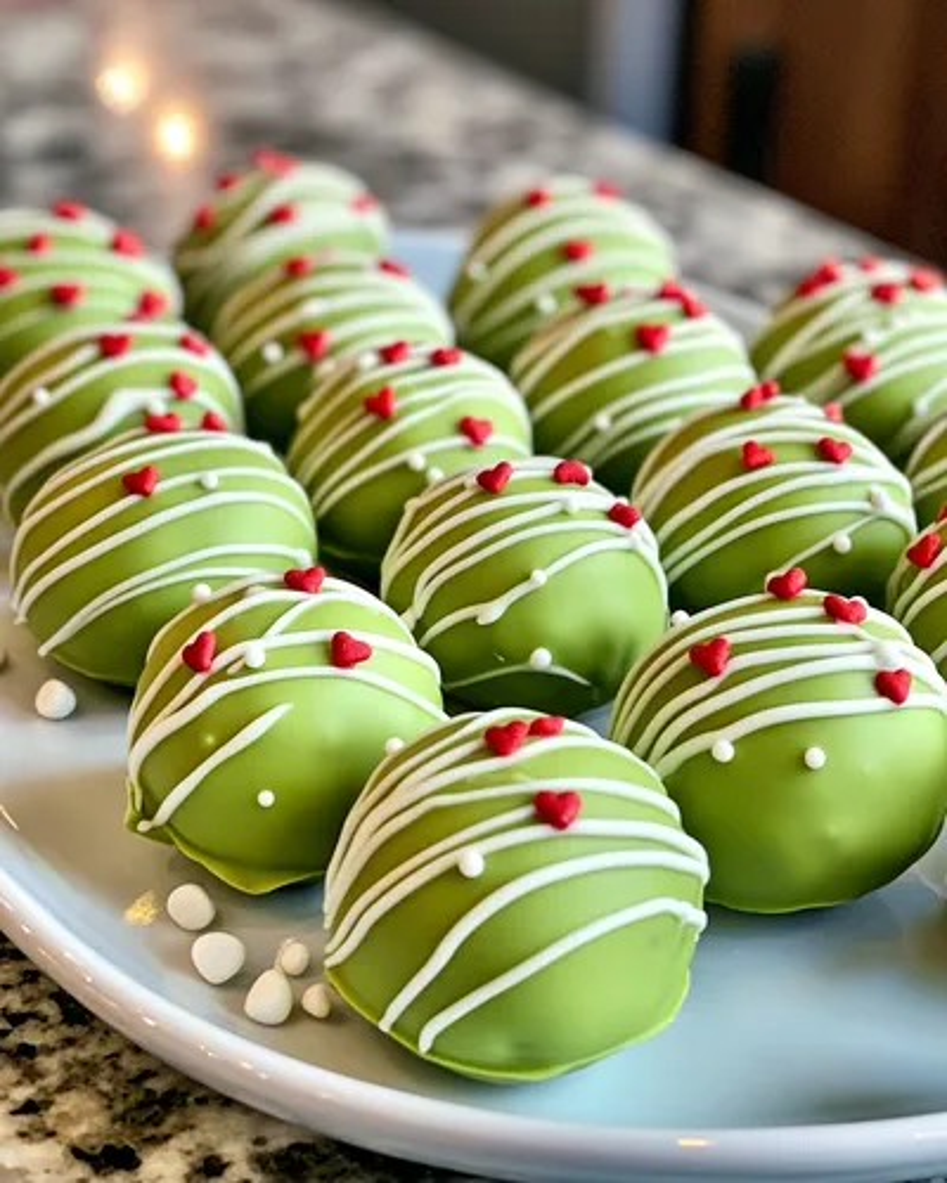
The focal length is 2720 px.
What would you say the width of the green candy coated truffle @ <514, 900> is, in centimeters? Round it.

4

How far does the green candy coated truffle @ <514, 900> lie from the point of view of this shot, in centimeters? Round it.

28

